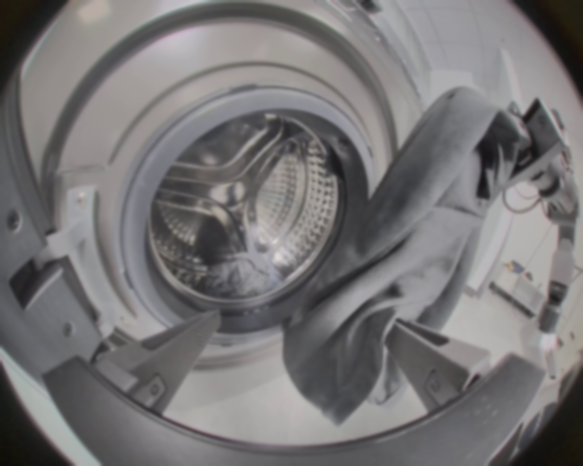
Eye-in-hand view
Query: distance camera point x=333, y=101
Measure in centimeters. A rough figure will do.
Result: 13cm.
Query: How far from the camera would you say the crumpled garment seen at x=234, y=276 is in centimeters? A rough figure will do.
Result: 33cm.
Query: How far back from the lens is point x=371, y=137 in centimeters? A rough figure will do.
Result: 19cm.
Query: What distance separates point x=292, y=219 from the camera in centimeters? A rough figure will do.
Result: 55cm.
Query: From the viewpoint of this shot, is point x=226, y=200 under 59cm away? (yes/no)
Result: Yes.
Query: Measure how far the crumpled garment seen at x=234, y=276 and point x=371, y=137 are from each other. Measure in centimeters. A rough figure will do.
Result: 36cm.
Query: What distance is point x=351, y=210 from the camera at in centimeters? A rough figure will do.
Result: 27cm.
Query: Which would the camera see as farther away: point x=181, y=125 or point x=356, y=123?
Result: Point x=356, y=123.
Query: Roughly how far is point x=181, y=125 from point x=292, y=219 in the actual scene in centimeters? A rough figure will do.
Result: 48cm.
